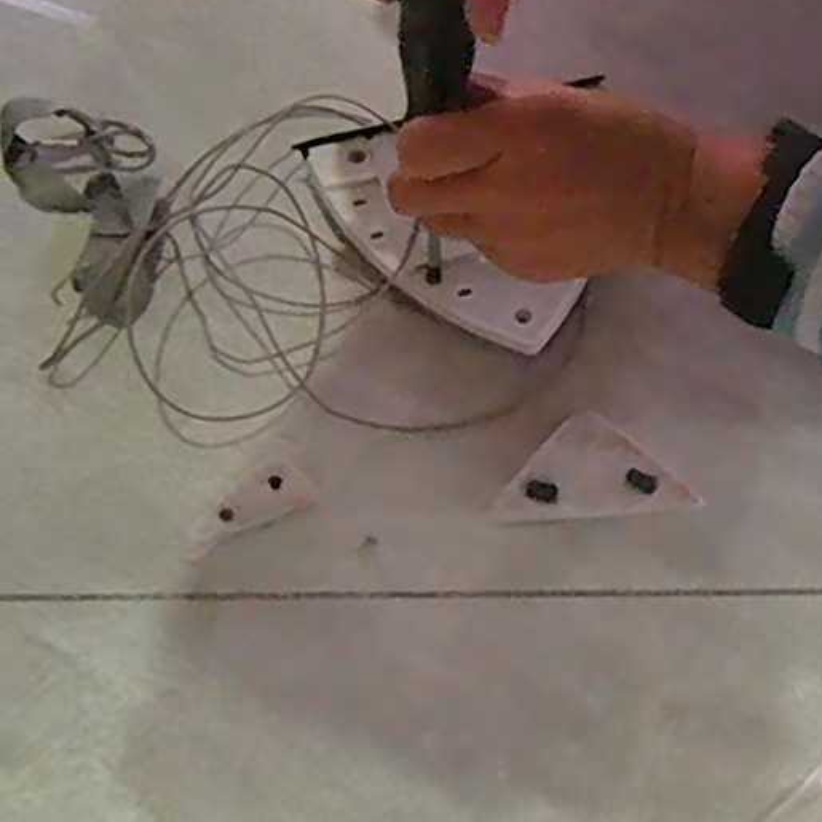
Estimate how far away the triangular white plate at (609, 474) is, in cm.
41.6
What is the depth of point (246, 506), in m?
0.398
